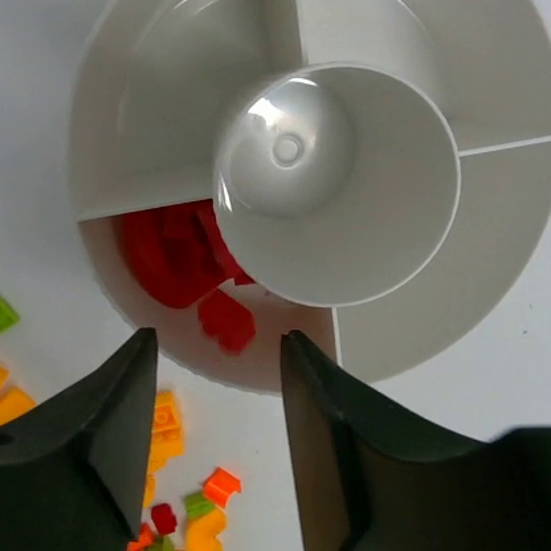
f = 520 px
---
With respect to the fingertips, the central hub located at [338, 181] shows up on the right side of the frame.
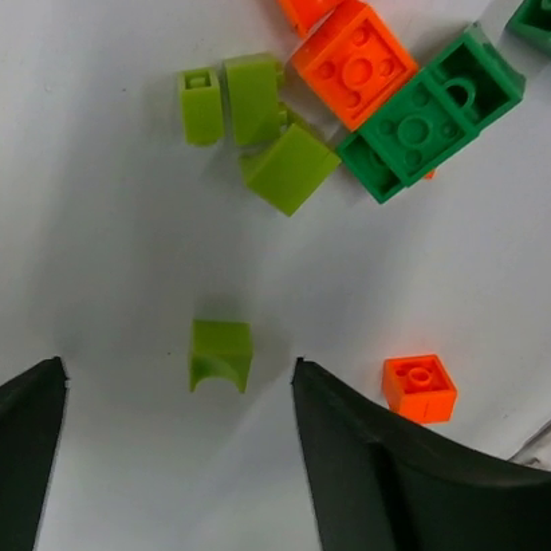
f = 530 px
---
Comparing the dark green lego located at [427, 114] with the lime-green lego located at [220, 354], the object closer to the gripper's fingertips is the lime-green lego.
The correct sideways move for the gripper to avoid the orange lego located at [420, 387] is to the left.
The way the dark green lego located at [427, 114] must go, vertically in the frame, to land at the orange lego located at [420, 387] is down.
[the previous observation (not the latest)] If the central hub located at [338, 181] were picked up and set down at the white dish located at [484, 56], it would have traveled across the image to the right.
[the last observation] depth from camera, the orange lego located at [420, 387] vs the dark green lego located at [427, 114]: farther
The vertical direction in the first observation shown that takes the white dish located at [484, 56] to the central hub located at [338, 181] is down.
